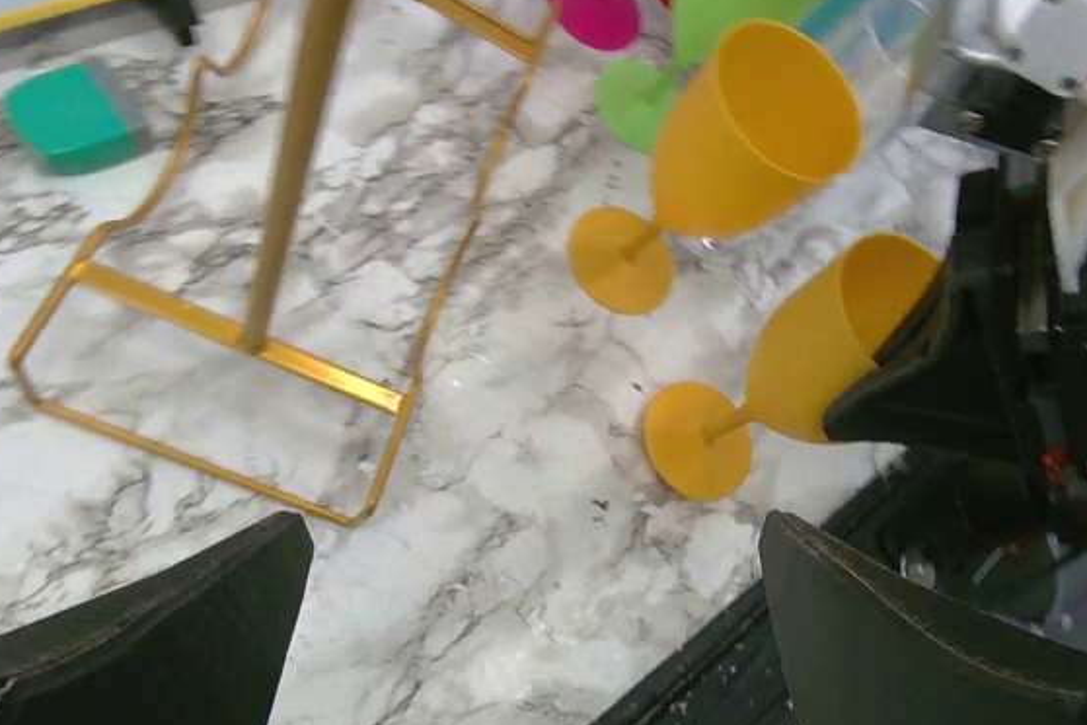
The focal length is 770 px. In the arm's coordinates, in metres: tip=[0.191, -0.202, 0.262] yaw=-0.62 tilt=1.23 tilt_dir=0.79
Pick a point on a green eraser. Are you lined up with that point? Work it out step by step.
Green eraser: pixel (76, 119)
Going straight down, the gripper lands at: (345, 622)
Error right in the image: about -0.148 m
Error up in the image: about 0.224 m
Image right, in the arm's axes = (cos(yaw), sin(yaw)) = (cos(-0.62), sin(-0.62)) = (0.814, -0.581)
Image up, in the arm's axes = (-sin(yaw), cos(yaw)) = (0.581, 0.814)
Move = error right * image right + error up * image up = -0.148 * (0.814, -0.581) + 0.224 * (0.581, 0.814) = (0.010, 0.268) m
Target = tip + move = (0.191, -0.202) + (0.010, 0.268) = (0.201, 0.066) m
Length of the move = sqrt(0.010^2 + 0.268^2) = 0.268 m
Lined up (within 0.02 m)? 0.268 >= 0.02, so no
